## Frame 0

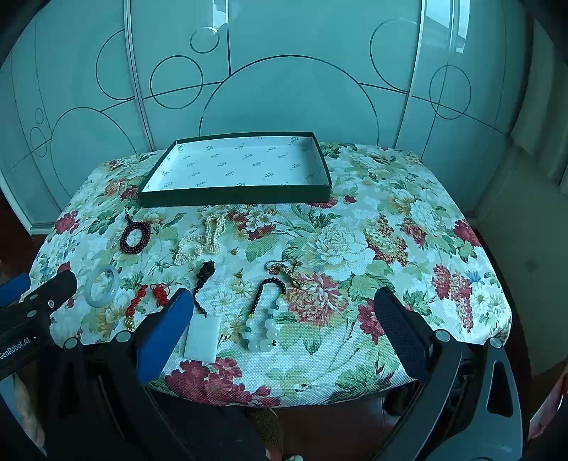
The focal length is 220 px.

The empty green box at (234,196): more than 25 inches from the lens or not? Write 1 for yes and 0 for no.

0

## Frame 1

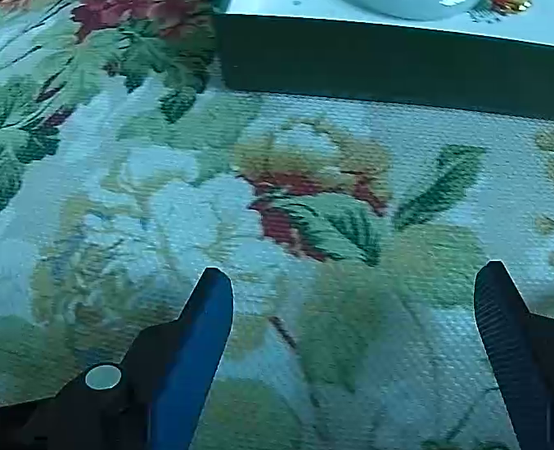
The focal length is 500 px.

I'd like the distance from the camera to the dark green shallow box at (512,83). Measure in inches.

about 6.0 inches

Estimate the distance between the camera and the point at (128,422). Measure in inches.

about 3.0 inches

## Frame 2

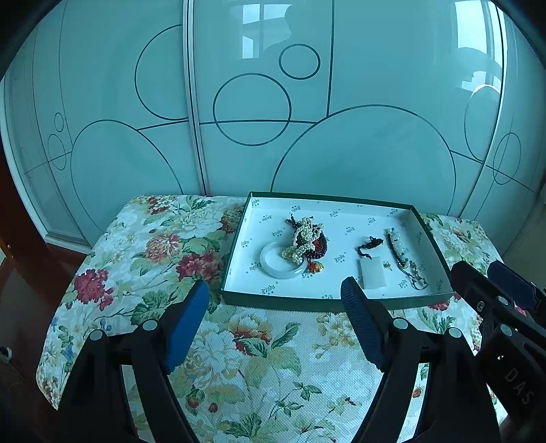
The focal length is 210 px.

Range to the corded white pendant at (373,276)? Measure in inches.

about 10.8 inches

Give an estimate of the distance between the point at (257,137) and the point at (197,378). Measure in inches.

about 16.1 inches

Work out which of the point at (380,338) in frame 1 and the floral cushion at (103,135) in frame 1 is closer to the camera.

the point at (380,338) in frame 1

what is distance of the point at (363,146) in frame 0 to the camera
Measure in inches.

about 20.3 inches

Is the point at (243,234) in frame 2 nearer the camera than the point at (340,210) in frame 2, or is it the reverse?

the point at (243,234) in frame 2

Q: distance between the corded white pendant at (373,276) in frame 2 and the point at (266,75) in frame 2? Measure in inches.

about 15.0 inches

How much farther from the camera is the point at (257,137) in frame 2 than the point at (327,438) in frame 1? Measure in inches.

10.4 inches

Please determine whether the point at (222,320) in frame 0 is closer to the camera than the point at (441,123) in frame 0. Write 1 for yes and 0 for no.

1

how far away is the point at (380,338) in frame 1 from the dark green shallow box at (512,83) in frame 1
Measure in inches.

about 3.8 inches

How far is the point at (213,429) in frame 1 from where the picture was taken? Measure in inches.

about 5.0 inches

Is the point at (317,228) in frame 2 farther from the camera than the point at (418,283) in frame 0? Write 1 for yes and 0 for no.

1

